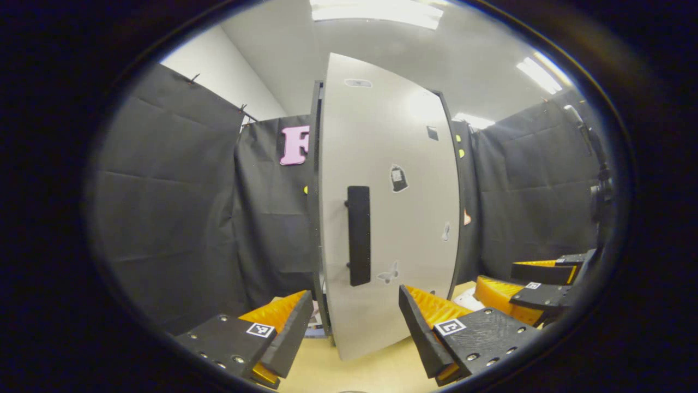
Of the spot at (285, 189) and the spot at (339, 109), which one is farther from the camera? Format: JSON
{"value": "spot at (285, 189)"}
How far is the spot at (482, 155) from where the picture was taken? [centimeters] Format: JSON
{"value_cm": 102.5}
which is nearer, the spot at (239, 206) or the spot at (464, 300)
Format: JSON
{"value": "spot at (464, 300)"}
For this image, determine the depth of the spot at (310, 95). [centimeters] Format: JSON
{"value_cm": 228.1}
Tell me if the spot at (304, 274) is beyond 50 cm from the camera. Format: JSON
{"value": true}
